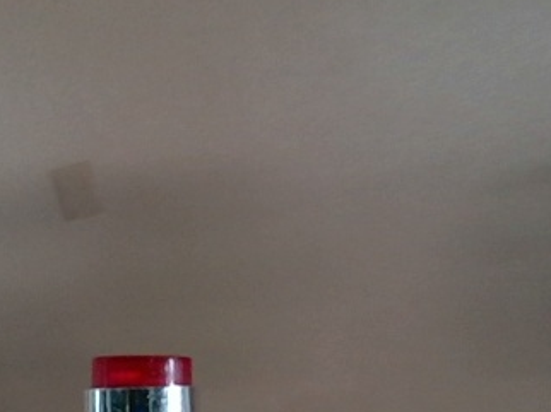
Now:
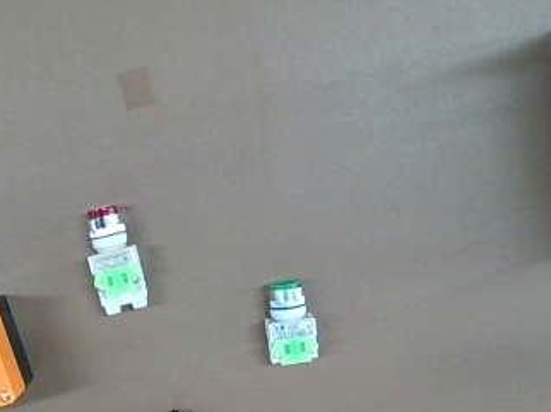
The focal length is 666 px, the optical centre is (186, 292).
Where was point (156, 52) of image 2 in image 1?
[102, 140]
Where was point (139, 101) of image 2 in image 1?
[81, 209]
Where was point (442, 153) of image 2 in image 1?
[526, 286]
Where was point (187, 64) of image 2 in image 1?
[146, 157]
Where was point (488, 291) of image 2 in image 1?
out of view
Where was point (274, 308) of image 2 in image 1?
out of view
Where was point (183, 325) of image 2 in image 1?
out of view
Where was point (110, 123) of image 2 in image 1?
[43, 239]
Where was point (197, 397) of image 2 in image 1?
out of view
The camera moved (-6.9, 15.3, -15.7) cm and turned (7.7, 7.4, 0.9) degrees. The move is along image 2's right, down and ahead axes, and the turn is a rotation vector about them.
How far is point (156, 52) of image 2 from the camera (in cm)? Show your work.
Same point in image 1: (102, 140)
Lens distortion: small
Without the rotation = (102, 140) rotated by (-7.7, -7.4, -0.9) degrees = (14, 231)
Parallax in y = 231 - 52 = 179 px
Pixels from centre = 231 - 292 = -61 px
Depth = (focal length * move down - pixels from centre * move ahead) / parallax = (666 * 15.3 - (-61) * (-15.7)) / 179 = (10189.8 - 957.7) / 179 = 9232.1 / 179 = 51.6 cm
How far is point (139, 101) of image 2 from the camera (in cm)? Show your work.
Same point in image 1: (81, 209)
Lens distortion: small
Without the rotation = (81, 209) rotated by (-7.7, -7.4, -0.9) degrees = (-9, 300)
Parallax in y = 300 - 101 = 199 px
Pixels from centre = 300 - 292 = 8 px
Depth = (focal length * move down - pixels from centre * move ahead) / parallax = (666 * 15.3 - 8 * (-15.7)) / 199 = (10189.8 - (-125.6)) / 199 = 10315.4 / 199 = 51.8 cm
